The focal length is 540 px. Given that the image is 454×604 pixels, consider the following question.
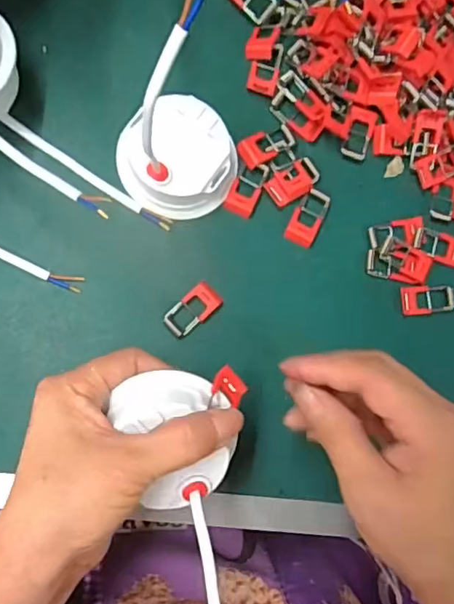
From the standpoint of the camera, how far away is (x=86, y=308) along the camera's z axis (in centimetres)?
32.4

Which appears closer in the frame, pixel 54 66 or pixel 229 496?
pixel 229 496

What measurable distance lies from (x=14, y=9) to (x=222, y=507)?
0.325m

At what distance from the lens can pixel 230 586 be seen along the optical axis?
0.325 metres

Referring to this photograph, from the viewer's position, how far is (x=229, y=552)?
36.2cm

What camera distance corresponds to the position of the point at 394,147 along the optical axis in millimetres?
366

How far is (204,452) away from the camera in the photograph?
22.5cm

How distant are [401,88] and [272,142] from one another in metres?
0.091

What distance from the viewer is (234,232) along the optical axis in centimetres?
34.6

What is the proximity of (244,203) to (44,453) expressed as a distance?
19.6 cm

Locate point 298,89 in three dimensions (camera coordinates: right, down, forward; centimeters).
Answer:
(4.6, -13.4, 36.9)

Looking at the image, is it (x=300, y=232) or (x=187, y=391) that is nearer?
(x=187, y=391)

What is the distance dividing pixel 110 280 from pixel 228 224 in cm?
8.1

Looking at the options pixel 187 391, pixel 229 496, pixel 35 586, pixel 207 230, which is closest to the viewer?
pixel 35 586

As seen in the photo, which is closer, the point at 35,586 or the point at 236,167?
the point at 35,586

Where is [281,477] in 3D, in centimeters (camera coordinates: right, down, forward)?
(3.3, 10.9, 31.8)

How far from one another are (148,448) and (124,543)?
190 millimetres

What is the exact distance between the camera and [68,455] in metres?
0.222

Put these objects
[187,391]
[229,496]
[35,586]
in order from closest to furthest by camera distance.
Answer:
[35,586] → [187,391] → [229,496]

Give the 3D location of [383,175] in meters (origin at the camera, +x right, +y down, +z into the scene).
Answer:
(0.103, -0.081, 0.366)

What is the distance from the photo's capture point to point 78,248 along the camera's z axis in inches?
12.93

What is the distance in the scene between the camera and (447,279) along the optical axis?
35.4cm
